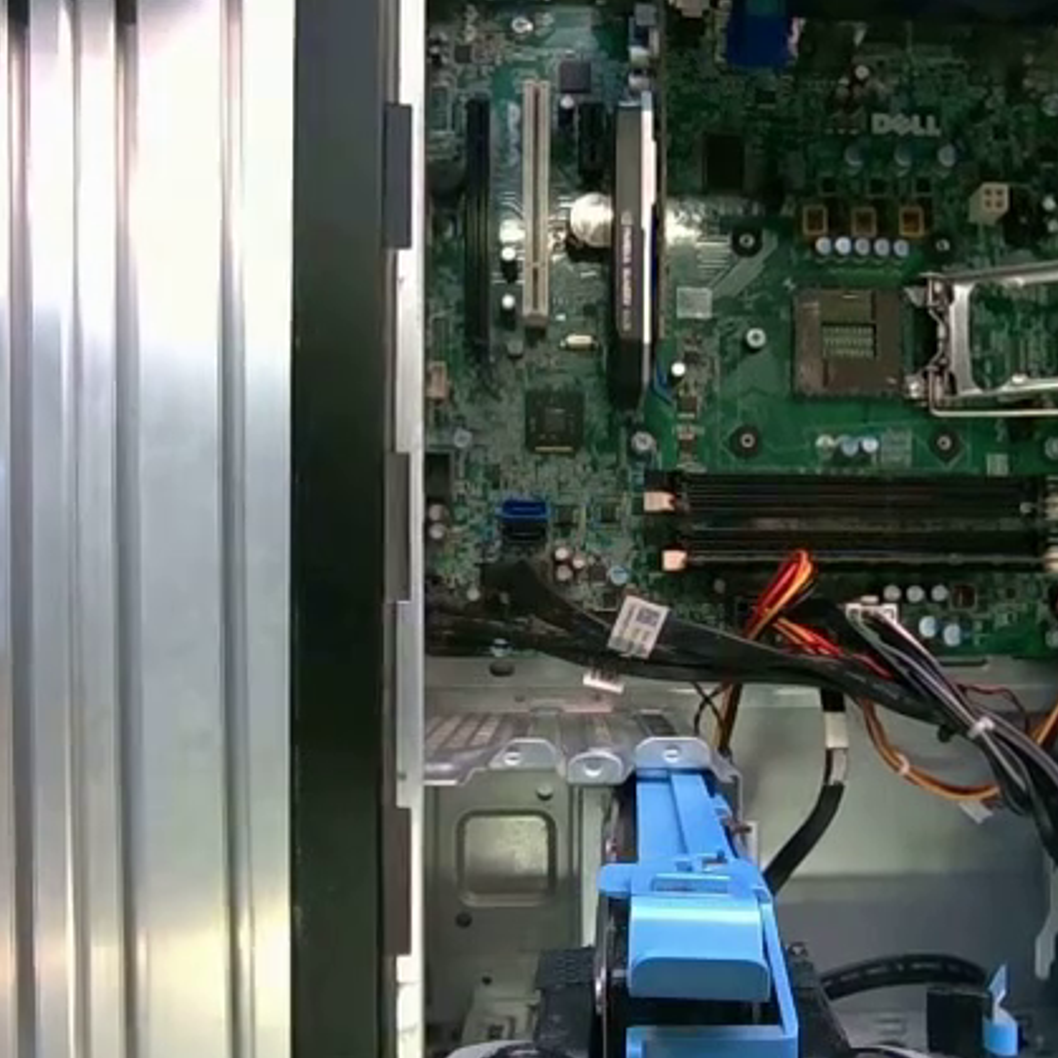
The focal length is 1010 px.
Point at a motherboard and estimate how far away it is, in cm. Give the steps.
Position in the image: (819, 309)
Endpoints: (752, 598), (756, 27)
Apparent span = √((756 − 752)² + (598 − 27)²) = 571 px
True span ≈ 20.8 cm
Depth = focal length × true span ÷ apparent span = 1010 × 20.8 ÷ 571 = 36.8 cm
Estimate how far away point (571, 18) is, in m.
0.371
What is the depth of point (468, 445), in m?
0.367
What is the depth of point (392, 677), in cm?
21.4
